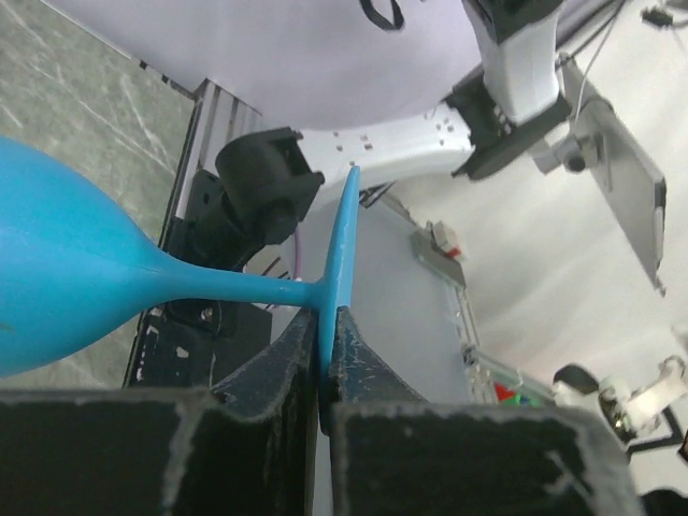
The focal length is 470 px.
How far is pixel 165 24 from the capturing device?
0.583 meters

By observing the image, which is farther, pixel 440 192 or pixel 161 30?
pixel 440 192

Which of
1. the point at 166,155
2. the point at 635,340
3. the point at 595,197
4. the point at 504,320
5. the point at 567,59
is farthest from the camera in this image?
the point at 635,340

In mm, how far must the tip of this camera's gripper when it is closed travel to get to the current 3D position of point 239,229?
290

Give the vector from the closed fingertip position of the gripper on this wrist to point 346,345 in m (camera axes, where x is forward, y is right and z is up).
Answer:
(-0.042, 0.005, -0.002)

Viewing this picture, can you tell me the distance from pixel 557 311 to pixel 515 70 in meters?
1.422

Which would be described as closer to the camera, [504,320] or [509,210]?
[509,210]

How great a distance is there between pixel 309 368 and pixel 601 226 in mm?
1355

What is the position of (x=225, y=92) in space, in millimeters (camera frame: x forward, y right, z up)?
(662, -169, 235)

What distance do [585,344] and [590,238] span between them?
30.75 inches

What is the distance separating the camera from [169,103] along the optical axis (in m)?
0.564

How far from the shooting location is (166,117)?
0.546 m

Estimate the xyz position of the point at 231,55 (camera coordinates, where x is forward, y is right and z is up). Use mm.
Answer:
(622, -150, 271)

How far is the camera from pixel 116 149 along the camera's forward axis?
0.465 metres

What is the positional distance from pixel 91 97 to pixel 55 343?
445 millimetres

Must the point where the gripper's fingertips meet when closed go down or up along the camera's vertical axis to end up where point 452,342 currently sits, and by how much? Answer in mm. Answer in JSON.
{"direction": "down", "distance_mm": 119}

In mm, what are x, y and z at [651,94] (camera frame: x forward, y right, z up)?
(891, 600, 319)

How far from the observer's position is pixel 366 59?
63.8cm

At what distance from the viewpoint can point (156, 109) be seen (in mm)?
542

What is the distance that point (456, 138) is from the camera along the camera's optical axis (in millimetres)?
471

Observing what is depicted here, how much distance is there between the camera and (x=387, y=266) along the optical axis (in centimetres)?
72.6

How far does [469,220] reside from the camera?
45.79 inches

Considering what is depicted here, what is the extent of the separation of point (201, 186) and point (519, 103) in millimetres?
340

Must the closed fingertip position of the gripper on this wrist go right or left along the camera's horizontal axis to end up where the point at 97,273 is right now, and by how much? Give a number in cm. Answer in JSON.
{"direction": "left", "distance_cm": 6.0}

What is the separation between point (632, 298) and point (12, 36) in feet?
5.977

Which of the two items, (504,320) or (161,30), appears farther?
(504,320)

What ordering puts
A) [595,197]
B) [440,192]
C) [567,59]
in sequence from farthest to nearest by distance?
[595,197], [440,192], [567,59]
